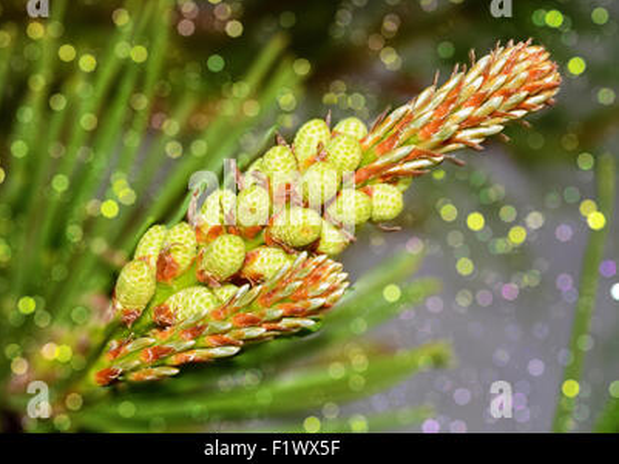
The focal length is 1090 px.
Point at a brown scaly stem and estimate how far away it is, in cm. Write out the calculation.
Pixel: (230, 324)
Edges: (94, 376), (345, 275)
Size in pixels = √((345 − 94)² + (376 − 275)²) = 271 px
True size ≈ 3.8 cm
Depth = focal length × true size ÷ size in pixels = 1090 × 3.8 ÷ 271 = 15.3 cm
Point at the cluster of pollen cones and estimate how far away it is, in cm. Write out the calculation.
Pixel: (301, 222)
Edges: (93, 375), (542, 51)
Size in pixels = √((542 − 93)² + (375 − 51)²) = 554 px
True size ≈ 7.9 cm
Depth = focal length × true size ÷ size in pixels = 1090 × 7.9 ÷ 554 = 15.5 cm
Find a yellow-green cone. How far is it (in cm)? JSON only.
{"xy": [176, 252], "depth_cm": 15.8}
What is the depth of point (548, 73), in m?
0.158
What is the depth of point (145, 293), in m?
0.158
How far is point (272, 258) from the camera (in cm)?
15.6
